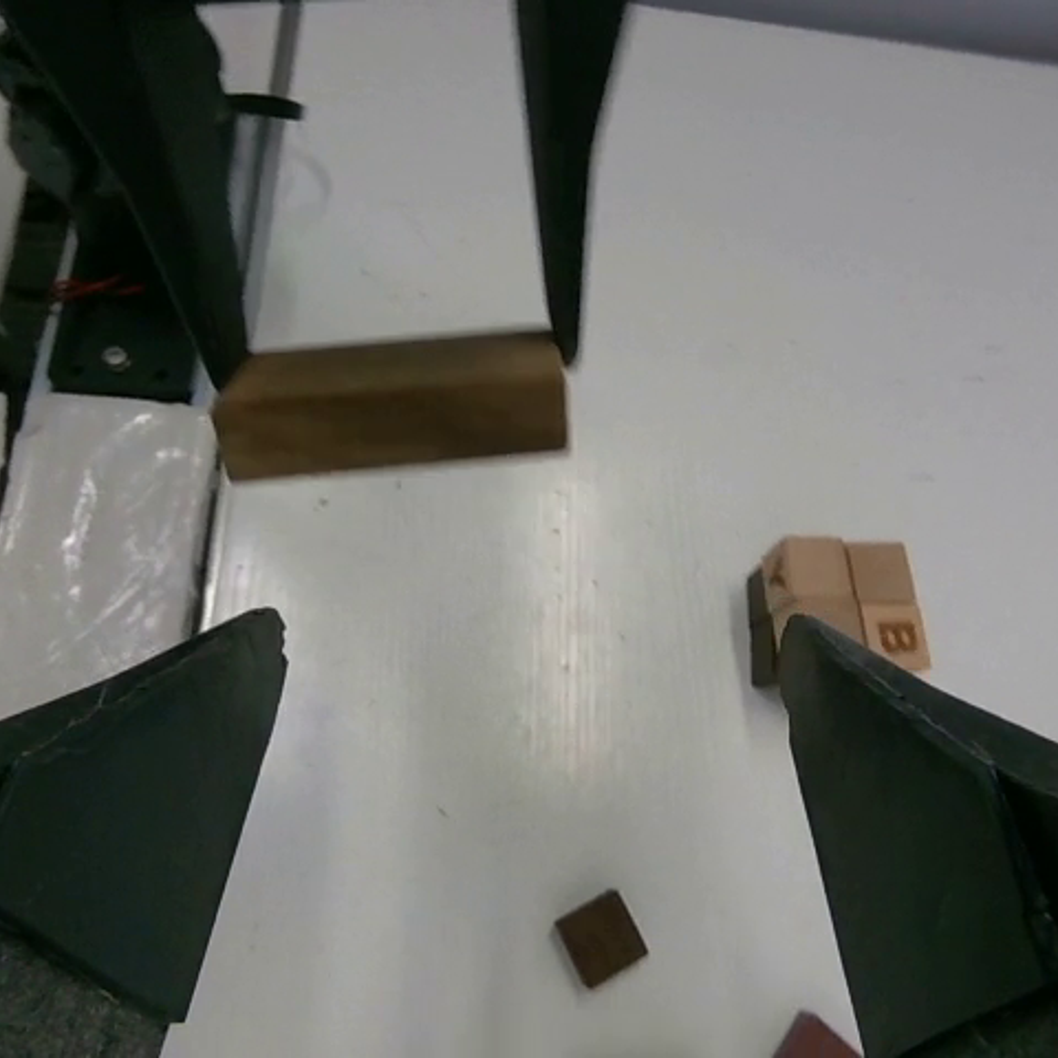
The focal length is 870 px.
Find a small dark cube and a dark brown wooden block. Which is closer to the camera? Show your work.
Small dark cube: at (602, 942), depth ~ 36.6 cm
Dark brown wooden block: at (470, 395), depth ~ 14.4 cm
Comparison: 14.4 < 36.6
Answer: dark brown wooden block
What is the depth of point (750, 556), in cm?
46.3
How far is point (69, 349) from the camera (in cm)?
43.5
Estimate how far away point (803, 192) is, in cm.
57.5
